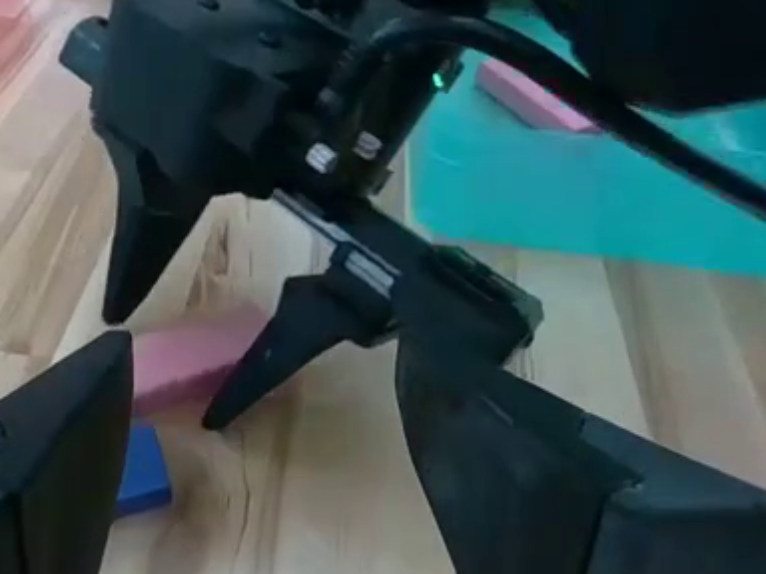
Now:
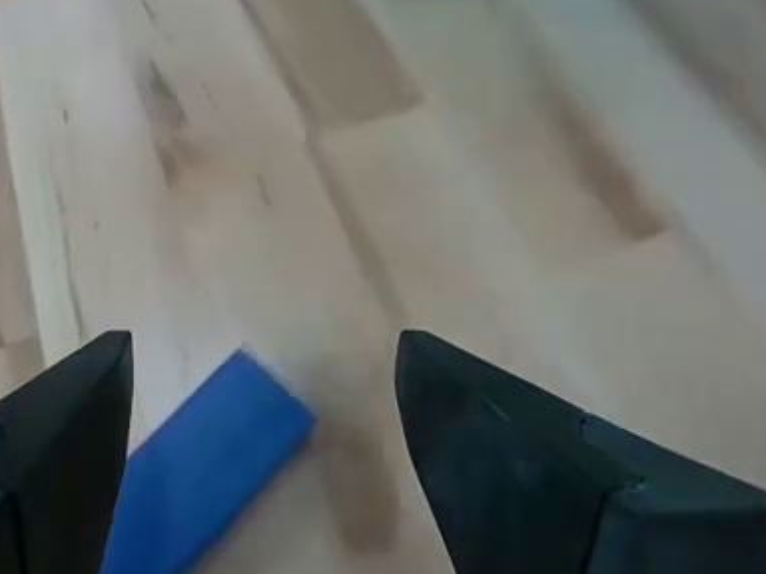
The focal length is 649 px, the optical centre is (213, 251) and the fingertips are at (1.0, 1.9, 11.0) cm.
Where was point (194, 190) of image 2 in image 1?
[200, 315]
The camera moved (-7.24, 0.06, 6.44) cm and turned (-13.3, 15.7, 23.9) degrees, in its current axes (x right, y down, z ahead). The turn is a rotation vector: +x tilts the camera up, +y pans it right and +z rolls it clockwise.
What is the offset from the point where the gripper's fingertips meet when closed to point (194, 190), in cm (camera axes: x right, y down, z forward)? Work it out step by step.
In image 1: (200, 315)
Lens distortion: small
Without the rotation = (200, 315) rotated by (13.3, -15.7, -23.9) degrees = (18, 205)
Shift in x = 18 - 194 = -176 px
Pixels from centre = 18 - 213 = -195 px
Depth = (focal length * move right - pixels from centre * move ahead) / shift = (649 * (-7.24) - (-195) * 6.44) / (-176) = (-4698.76 - (-1255.8)) / (-176) = -3442.96 / (-176) = 19.6 cm
Right of the camera = (x - centre x) * depth / focal length = (194 - 213) * 19.6 / 649 = -0.6 cm
Down from the camera = (y - centre y) * depth / focal length = (190 - 251) * 19.6 / 649 = -1.8 cm
From the fingertips = (right, down, depth) - fingertips = (-0.6, -1.8, 19.6) - (1.0, 1.9, 11.0) = (-1.6, -3.7, 8.6) cm
Is that point where the fingertips would close? no
